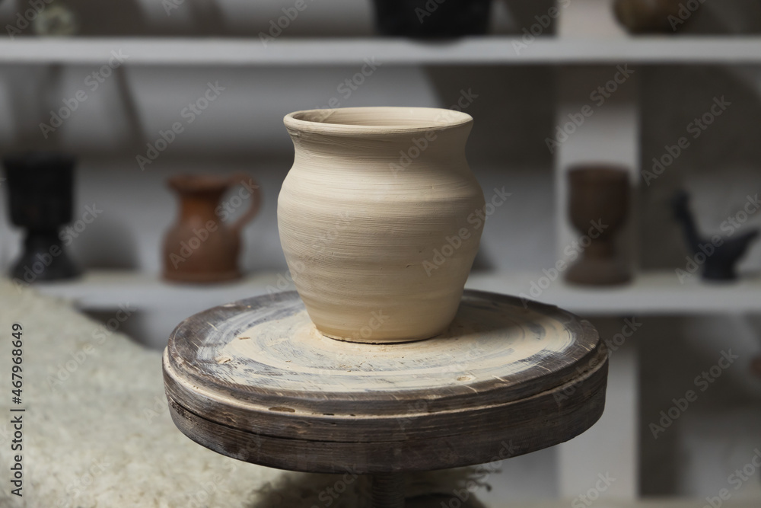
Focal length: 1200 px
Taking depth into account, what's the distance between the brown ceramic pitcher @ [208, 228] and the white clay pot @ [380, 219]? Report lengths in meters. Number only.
0.6
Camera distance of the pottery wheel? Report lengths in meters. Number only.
0.9
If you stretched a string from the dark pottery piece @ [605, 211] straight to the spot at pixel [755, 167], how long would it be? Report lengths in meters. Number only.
0.3
